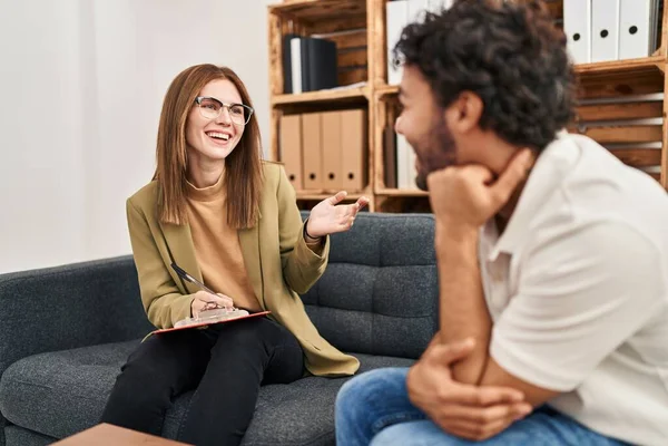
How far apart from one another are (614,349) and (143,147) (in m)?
2.67

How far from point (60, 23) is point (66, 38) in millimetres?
61

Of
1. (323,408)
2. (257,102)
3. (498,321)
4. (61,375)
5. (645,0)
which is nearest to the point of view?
(498,321)

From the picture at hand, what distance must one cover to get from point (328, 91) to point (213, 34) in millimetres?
948

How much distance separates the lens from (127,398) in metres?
1.35

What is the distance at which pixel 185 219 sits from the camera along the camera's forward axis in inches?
64.5

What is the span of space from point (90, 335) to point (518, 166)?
155 centimetres

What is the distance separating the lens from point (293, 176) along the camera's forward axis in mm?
2812

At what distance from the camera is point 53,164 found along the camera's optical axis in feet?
9.03

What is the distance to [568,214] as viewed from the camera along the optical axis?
78 centimetres

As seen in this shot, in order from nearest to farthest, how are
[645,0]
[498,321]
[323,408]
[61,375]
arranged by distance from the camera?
[498,321], [323,408], [61,375], [645,0]

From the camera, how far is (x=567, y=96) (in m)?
0.87

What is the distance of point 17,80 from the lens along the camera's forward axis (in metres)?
2.61

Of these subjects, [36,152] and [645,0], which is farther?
[36,152]

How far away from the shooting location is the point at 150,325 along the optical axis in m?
2.20

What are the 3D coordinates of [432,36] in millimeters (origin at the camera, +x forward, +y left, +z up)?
(872, -131, 248)

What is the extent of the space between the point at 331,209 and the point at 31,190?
1.68 metres

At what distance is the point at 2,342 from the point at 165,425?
0.65 meters

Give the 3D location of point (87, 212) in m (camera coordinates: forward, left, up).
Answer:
(2.90, 1.09, 0.05)

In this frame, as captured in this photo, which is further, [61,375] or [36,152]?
[36,152]

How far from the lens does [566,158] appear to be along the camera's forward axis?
2.73ft

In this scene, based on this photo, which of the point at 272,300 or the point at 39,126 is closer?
the point at 272,300

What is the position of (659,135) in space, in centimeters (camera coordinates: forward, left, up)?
(239, -119, 32)
